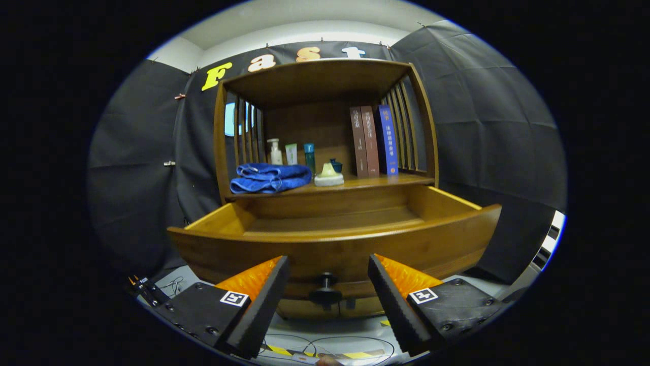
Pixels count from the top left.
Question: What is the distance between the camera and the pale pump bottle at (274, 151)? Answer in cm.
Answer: approx. 58.9 cm

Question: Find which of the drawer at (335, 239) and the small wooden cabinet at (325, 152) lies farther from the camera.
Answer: the small wooden cabinet

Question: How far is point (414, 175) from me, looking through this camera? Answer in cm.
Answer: approx. 43.2 cm

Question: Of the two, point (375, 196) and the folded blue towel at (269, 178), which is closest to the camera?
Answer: the folded blue towel at (269, 178)

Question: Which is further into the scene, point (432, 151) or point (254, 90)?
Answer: point (254, 90)

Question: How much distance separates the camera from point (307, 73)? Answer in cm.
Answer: approx. 35.9 cm

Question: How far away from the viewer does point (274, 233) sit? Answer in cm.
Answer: approx. 39.3 cm

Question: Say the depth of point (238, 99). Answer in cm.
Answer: approx. 40.7 cm

